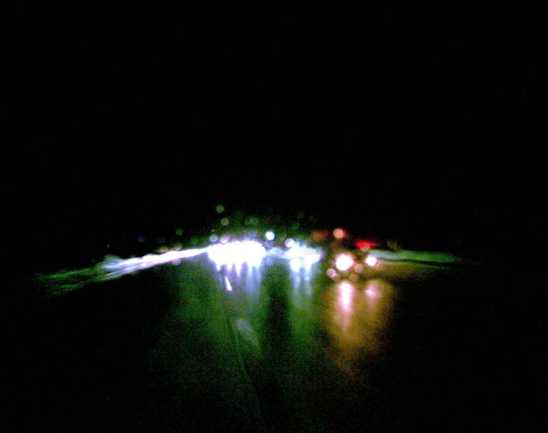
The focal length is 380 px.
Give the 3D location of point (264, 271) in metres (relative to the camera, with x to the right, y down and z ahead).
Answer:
(-0.60, 3.40, 23.93)

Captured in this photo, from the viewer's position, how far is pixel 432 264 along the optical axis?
24760 millimetres

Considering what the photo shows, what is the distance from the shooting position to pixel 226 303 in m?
10.5

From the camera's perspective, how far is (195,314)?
9.00 metres

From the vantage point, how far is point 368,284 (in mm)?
15948

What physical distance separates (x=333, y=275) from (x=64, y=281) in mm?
13720

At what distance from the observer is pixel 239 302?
11.0 meters

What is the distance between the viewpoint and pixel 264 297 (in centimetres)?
1214

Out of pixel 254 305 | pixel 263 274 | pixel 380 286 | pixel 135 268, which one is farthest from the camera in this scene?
pixel 263 274

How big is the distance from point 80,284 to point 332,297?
7.85 metres

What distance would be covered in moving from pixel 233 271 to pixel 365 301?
13.8 m

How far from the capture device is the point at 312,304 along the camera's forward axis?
10772 mm

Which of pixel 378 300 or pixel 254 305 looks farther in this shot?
pixel 378 300

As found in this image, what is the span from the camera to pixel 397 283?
626 inches

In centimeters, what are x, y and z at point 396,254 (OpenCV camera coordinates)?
(870, 286, 2993)

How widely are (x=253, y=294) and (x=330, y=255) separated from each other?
29.0 feet

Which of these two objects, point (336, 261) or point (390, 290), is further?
point (336, 261)

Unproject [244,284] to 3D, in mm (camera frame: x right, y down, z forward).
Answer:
(-1261, 2834, 15754)

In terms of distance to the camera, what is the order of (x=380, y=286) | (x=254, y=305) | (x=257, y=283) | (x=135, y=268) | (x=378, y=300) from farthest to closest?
(x=135, y=268) > (x=257, y=283) > (x=380, y=286) > (x=378, y=300) > (x=254, y=305)

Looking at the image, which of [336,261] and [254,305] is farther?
[336,261]

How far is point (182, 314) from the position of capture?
896 centimetres

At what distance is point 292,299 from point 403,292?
3.97 metres

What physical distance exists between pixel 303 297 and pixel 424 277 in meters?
8.53
